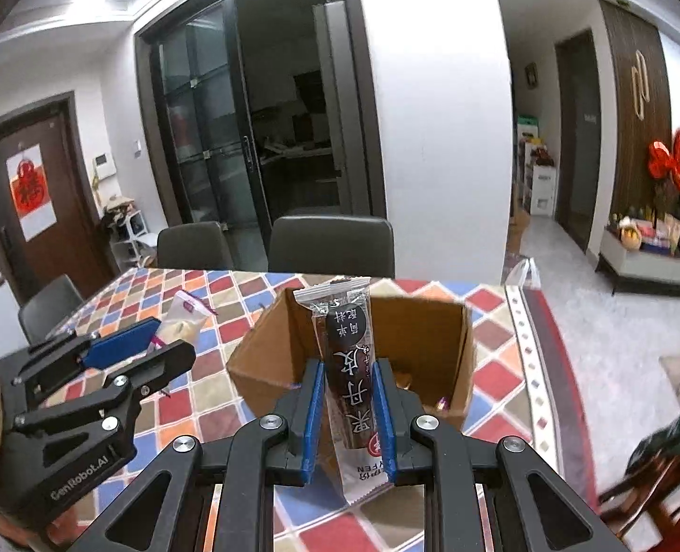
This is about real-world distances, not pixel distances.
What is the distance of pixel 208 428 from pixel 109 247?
7.477 feet

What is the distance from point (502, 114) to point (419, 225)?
0.674 m

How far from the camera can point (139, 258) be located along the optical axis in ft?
6.043

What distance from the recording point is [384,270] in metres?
0.712

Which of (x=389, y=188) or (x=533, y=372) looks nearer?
(x=533, y=372)

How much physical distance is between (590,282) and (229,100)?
2.760 meters

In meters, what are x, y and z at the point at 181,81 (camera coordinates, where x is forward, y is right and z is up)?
(1.365, -1.028, 1.268)

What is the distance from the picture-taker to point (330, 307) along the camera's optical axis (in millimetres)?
117

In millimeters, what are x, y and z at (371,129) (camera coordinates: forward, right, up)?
(1185, 135, 655)

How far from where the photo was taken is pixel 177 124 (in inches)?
60.85

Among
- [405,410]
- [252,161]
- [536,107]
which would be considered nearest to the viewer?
[405,410]

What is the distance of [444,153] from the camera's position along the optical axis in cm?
114.2

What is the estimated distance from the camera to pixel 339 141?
4.922ft

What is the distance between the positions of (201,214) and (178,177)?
1.081 ft

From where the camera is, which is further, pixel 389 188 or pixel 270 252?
pixel 389 188

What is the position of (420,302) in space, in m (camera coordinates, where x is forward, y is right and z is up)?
(0.321, 0.092, -0.030)

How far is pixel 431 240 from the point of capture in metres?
1.376

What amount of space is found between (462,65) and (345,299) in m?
1.290

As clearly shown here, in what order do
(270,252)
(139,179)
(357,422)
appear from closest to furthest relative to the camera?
(357,422)
(270,252)
(139,179)

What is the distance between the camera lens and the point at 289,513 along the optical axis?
9.72 inches

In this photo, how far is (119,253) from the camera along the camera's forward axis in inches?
74.53

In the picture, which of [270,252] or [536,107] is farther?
[536,107]

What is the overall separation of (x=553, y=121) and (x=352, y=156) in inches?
108.97
